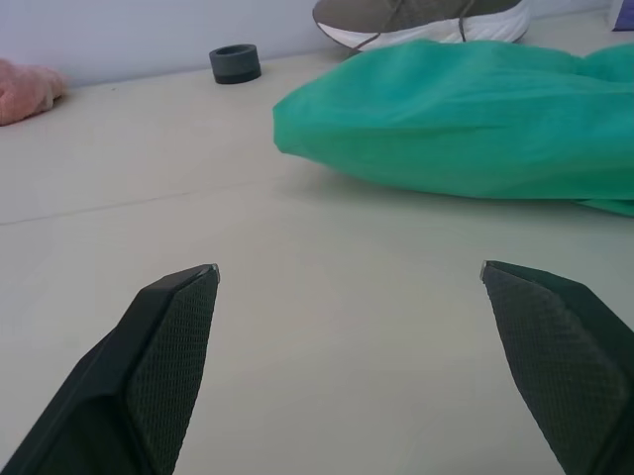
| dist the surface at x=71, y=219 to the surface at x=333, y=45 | 18.3 in |
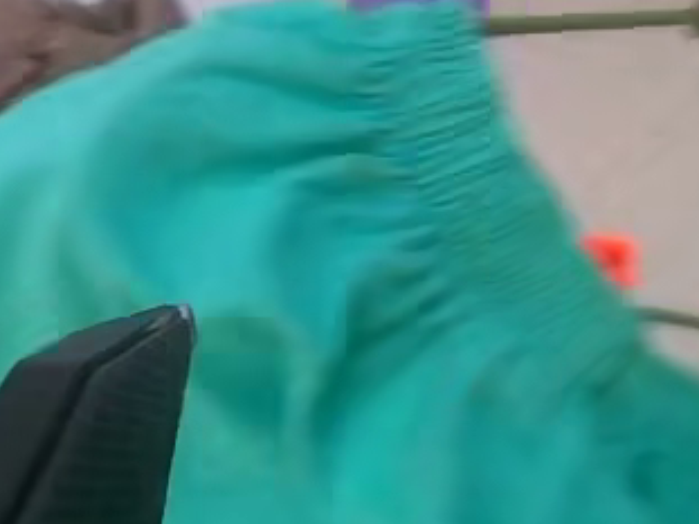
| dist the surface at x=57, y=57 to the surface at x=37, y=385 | 20.3 in |
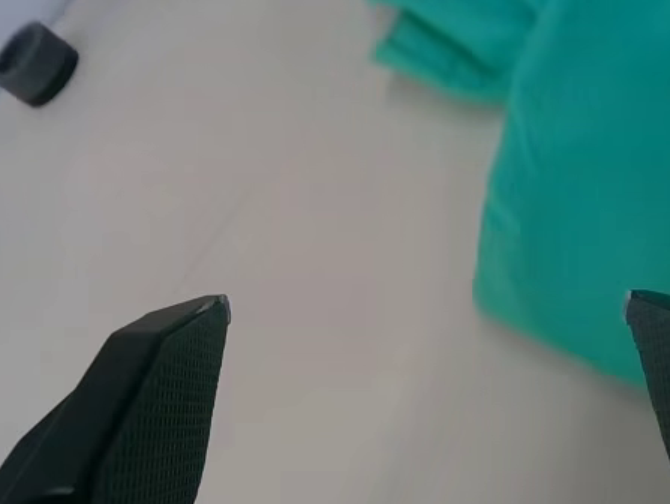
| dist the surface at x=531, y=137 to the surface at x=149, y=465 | 7.0 in |
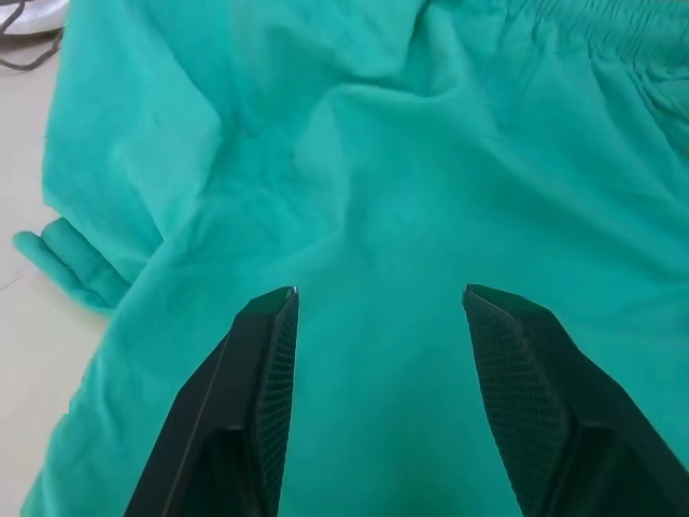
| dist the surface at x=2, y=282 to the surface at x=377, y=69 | 6.9 in |
